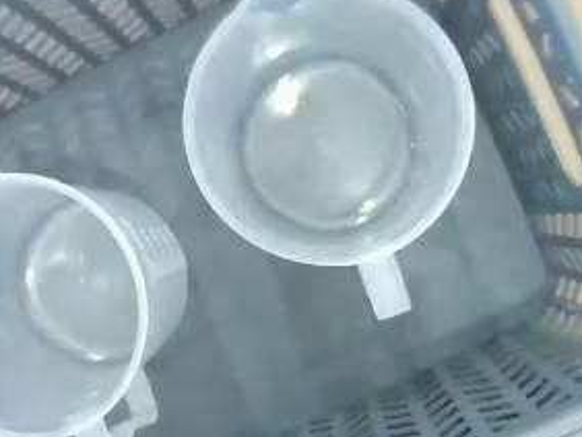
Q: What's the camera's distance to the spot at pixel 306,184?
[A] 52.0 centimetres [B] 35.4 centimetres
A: B
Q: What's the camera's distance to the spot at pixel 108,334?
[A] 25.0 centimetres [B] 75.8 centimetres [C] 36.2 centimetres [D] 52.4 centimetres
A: C
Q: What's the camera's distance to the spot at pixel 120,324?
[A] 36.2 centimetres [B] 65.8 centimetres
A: A
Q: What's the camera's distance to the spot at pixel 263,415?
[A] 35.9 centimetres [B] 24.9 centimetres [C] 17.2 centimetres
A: A
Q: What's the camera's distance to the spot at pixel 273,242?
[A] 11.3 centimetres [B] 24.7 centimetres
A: B
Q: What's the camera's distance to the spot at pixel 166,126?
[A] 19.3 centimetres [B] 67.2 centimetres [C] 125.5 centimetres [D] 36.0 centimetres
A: D
